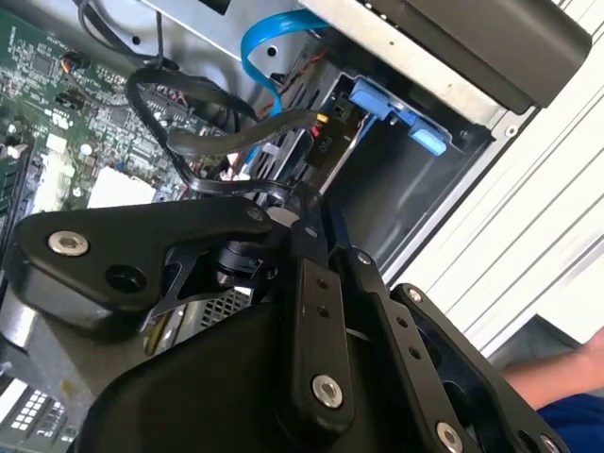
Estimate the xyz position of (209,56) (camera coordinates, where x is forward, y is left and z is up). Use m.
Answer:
(0.275, 0.067, 0.125)

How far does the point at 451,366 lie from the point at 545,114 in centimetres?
30.5

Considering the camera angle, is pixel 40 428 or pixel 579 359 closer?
pixel 40 428

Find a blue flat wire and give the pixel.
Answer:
(276, 25)

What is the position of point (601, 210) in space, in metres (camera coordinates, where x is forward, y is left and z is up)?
(0.361, -0.295, 0.014)

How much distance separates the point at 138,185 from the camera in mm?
307

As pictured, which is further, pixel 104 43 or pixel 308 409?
pixel 104 43

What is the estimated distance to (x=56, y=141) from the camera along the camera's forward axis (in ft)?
0.954

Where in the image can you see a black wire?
(218, 142)

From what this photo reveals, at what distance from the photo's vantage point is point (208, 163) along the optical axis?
296 mm

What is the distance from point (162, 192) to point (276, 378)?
0.890 ft

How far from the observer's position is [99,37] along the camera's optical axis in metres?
0.269

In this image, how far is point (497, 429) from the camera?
3.11 inches

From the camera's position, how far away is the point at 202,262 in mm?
105

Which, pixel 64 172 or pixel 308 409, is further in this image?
pixel 64 172

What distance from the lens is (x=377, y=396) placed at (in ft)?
0.255

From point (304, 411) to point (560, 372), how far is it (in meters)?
0.739

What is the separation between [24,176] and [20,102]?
0.059 m

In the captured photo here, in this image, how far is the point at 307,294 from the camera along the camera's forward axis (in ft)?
0.290
